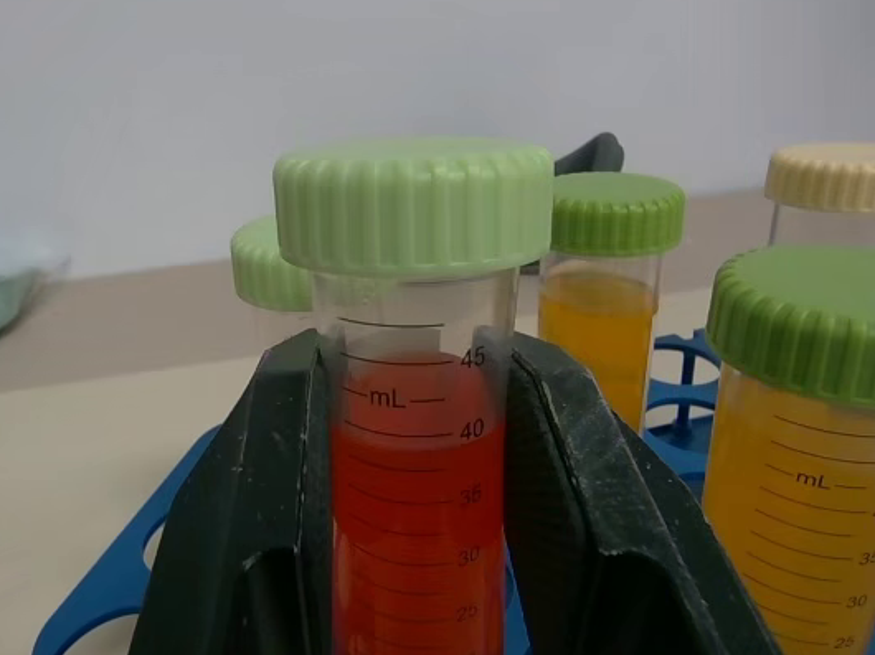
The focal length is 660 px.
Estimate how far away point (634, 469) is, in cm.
6.4
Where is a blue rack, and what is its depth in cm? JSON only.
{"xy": [111, 589], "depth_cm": 14.8}
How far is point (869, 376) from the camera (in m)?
0.08
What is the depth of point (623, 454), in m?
0.07
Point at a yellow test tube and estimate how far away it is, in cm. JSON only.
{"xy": [618, 221], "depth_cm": 14.3}
